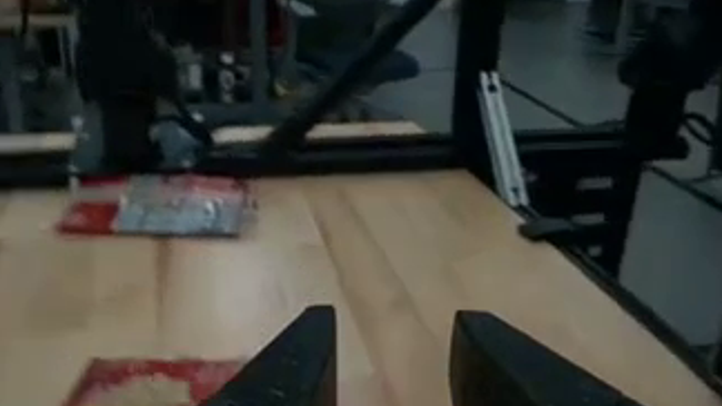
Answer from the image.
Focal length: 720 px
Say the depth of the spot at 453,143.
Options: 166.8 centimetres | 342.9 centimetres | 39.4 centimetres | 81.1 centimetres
81.1 centimetres
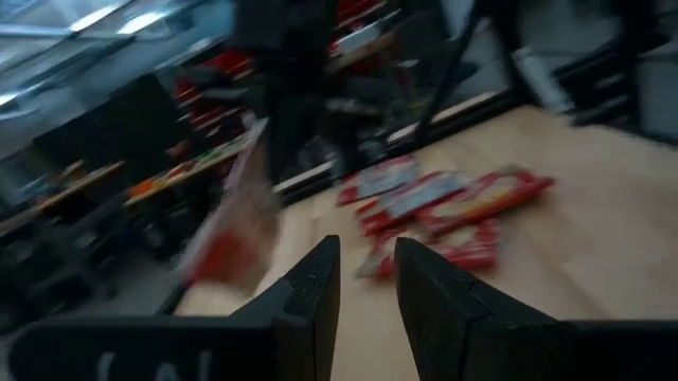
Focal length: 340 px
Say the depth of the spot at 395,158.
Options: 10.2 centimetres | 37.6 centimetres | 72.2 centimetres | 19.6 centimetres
72.2 centimetres
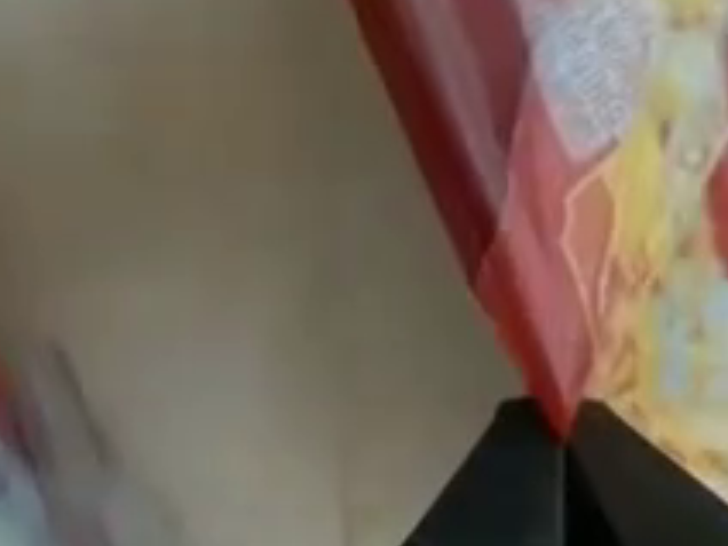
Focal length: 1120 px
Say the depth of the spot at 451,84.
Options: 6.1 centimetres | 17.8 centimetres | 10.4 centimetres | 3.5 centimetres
10.4 centimetres
